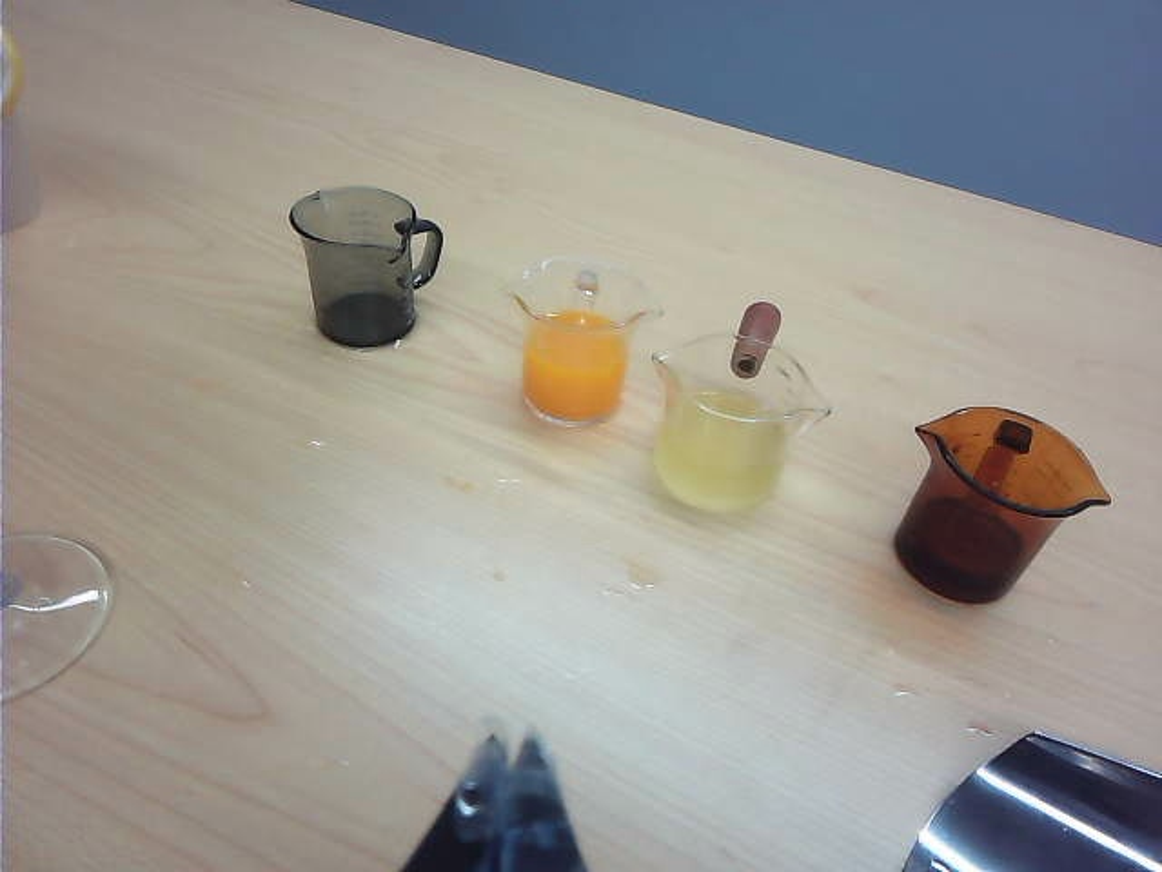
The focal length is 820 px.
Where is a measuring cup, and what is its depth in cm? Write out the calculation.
Pixel: (1006, 476)
Opposite edges: (902, 561), (1053, 430)
Apparent size = √((1053 − 902)² + (561 − 430)²) = 200 px
True size ≈ 7.9 cm
Depth = focal length × true size ÷ apparent size = 820 × 7.9 ÷ 200 = 32.4 cm
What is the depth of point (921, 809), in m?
0.276
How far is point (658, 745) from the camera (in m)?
0.283
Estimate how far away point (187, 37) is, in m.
0.710
